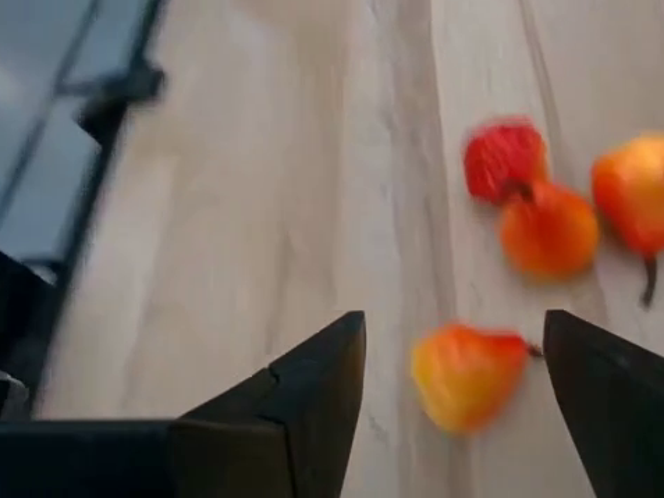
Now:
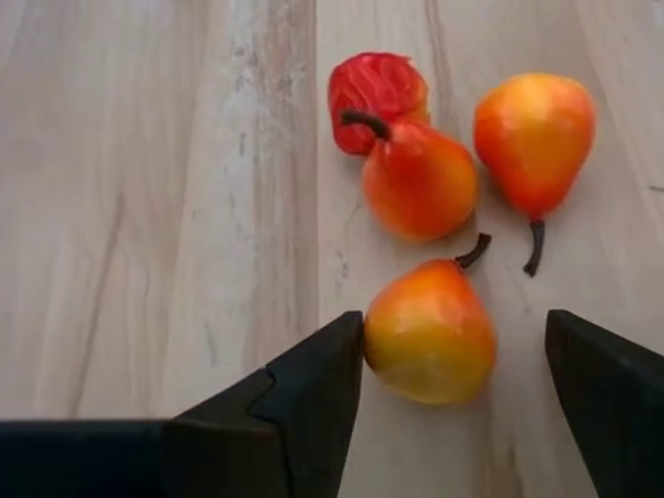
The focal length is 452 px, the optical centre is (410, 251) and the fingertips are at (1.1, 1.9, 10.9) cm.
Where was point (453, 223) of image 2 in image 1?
[577, 266]
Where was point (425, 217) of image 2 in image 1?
[554, 261]
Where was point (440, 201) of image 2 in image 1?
[567, 248]
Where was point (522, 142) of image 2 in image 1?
[638, 197]
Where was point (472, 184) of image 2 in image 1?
[594, 231]
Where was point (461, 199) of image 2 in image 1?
[585, 246]
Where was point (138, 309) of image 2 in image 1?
[308, 329]
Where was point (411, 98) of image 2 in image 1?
[536, 158]
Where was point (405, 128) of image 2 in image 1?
[543, 190]
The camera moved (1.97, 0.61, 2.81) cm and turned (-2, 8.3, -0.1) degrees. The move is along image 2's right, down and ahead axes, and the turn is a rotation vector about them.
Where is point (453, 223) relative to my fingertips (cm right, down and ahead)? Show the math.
Same point in image 1: (577, 266)
Lens distortion: small
Without the rotation = (577, 266) rotated by (2, -8.3, 0.1) degrees = (506, 250)
Parallax in x = 506 - 453 = 53 px
Pixels from centre = 506 - 410 = 96 px
Depth = (focal length · move right - pixels from centre · move ahead) / parallax = (452 · 1.97 - 96 · 2.81) / 53 = (890.44 - 269.76) / 53 = 620.68 / 53 = 11.7 cm
Right of the camera = (x - centre x) · depth / focal length = (453 - 410) · 11.7 / 452 = 1.1 cm
Down from the camera = (y - centre y) · depth / focal length = (223 - 251) · 11.7 / 452 = -0.7 cm
Offset = (right, down, depth) - fingertips = (1.1, -0.7, 11.7) - (1.1, 1.9, 10.9) = (0.0, -2.6, 0.8) cm
Between the fingers? no
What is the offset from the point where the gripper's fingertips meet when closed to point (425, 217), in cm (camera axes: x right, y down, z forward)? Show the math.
Same point in image 1: (554, 261)
Lens distortion: small
Without the rotation = (554, 261) rotated by (2, -8.3, 0.1) degrees = (485, 245)
Parallax in x = 485 - 425 = 60 px
Pixels from centre = 485 - 410 = 75 px
Depth = (focal length · move right - pixels from centre · move ahead) / parallax = (452 · 1.97 - 75 · 2.81) / 60 = (890.44 - 210.75) / 60 = 679.69 / 60 = 11.3 cm
Right of the camera = (x - centre x) · depth / focal length = (425 - 410) · 11.3 / 452 = 0.4 cm
Down from the camera = (y - centre y) · depth / focal length = (217 - 251) · 11.3 / 452 = -0.9 cm
Offset = (right, down, depth) - fingertips = (0.4, -0.9, 11.3) - (1.1, 1.9, 10.9) = (-0.7, -2.8, 0.4) cm
Between the fingers? no
